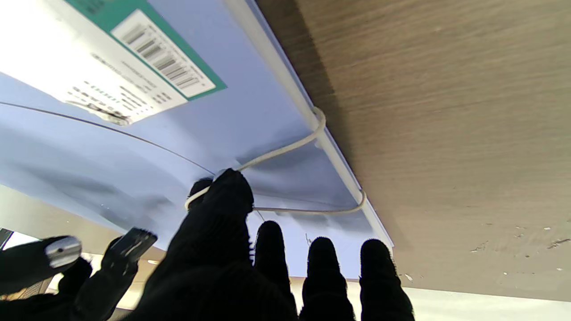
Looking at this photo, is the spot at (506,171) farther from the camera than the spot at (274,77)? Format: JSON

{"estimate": true}

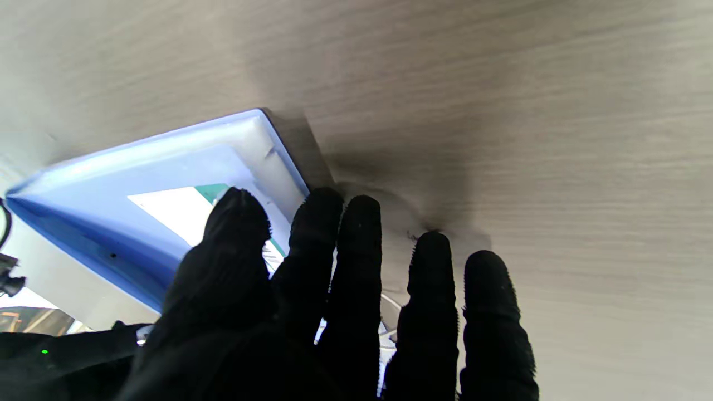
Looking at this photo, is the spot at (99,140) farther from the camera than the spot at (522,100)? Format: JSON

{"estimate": true}

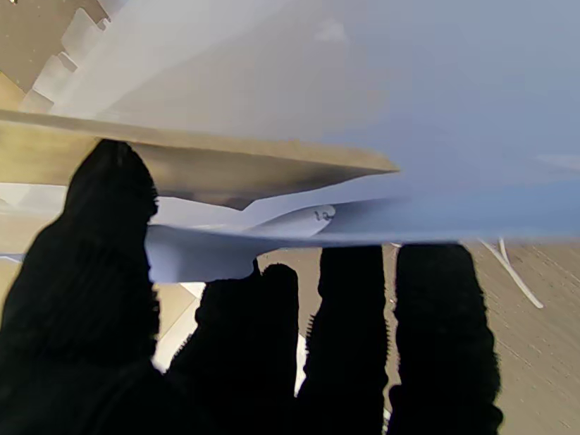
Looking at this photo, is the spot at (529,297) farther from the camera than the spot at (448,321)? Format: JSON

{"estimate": true}

